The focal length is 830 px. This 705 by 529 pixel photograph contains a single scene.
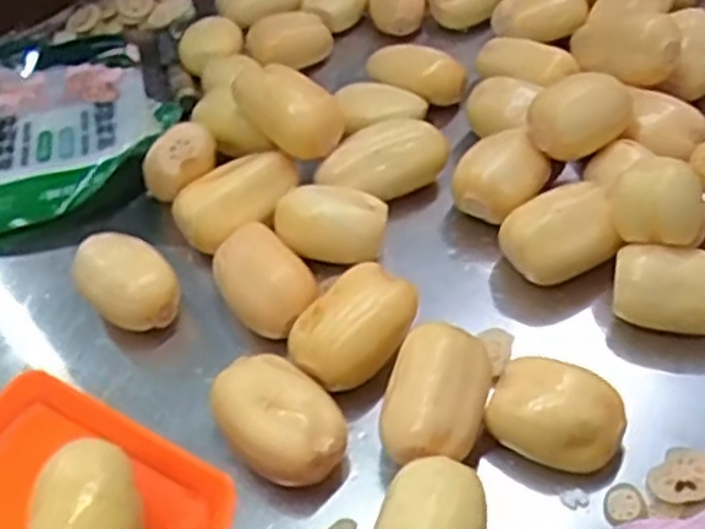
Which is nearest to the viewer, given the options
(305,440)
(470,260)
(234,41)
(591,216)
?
(305,440)

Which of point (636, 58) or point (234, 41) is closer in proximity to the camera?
point (636, 58)

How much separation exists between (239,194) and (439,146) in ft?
0.637

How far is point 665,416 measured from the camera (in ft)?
2.117

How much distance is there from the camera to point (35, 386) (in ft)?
1.900

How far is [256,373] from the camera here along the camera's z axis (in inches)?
25.32

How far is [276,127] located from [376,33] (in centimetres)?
28.8

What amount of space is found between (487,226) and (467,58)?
0.274 meters

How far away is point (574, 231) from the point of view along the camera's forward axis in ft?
2.260

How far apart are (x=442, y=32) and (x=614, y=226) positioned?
1.312ft

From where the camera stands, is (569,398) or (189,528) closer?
(189,528)

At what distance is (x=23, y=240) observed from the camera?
0.823 m

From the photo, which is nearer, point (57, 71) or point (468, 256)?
point (468, 256)

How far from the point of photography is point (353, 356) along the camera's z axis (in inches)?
25.20

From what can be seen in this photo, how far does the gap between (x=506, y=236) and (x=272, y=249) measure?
0.672ft

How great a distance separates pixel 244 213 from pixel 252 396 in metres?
0.201

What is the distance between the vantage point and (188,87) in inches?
36.12

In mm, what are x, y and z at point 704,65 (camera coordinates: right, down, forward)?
(360, -203, 834)

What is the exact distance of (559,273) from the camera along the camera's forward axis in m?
0.707

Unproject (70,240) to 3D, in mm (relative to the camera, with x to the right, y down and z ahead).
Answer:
(-278, -23, 828)

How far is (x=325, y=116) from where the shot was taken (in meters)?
0.787

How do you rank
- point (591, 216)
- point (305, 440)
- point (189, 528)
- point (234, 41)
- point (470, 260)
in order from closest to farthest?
point (189, 528) → point (305, 440) → point (591, 216) → point (470, 260) → point (234, 41)

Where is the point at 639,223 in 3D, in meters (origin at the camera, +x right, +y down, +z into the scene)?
(0.240, -0.035, 0.686)
